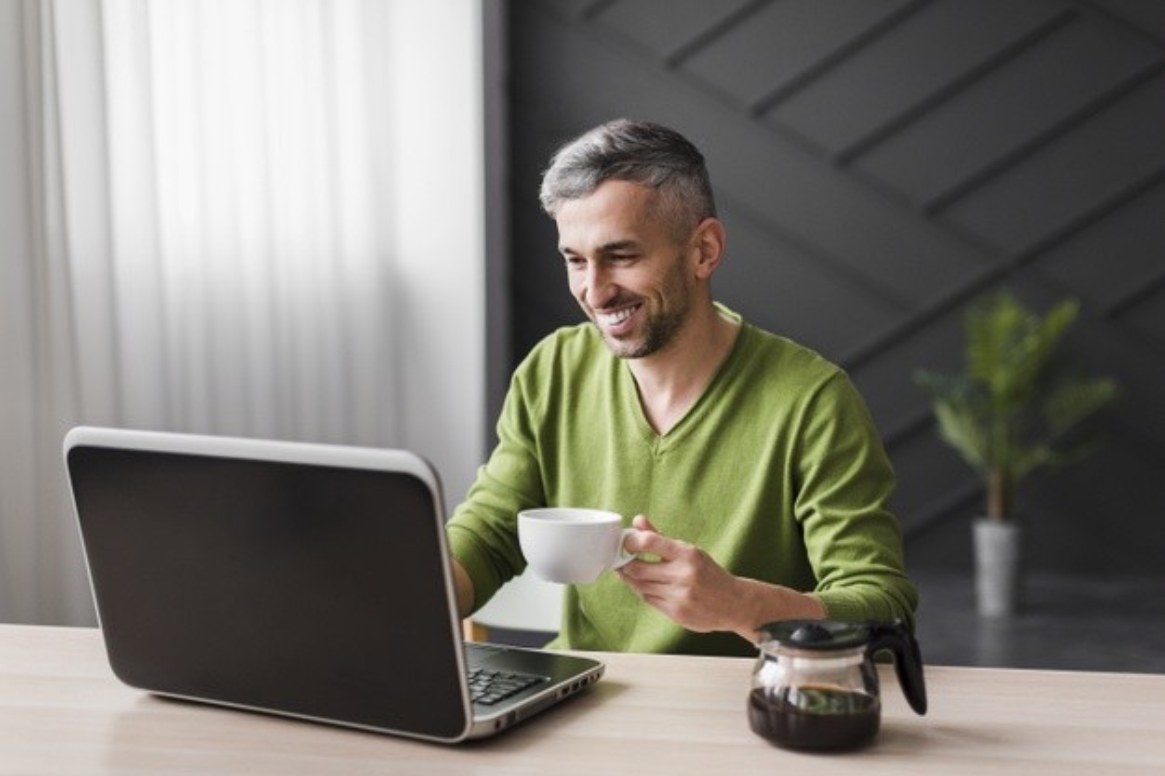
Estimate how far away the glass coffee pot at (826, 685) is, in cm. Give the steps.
Edges: (749, 689), (926, 688)
Actual size: about 14.8 cm
Size in pixels = sqrt((926 - 749)^2 + (689 - 688)^2) = 177 px
Focal length: about 1500 px
Distance from the camera = focal length * actual size / size in pixels = 1500 * 14.8 / 177 = 125.4 cm
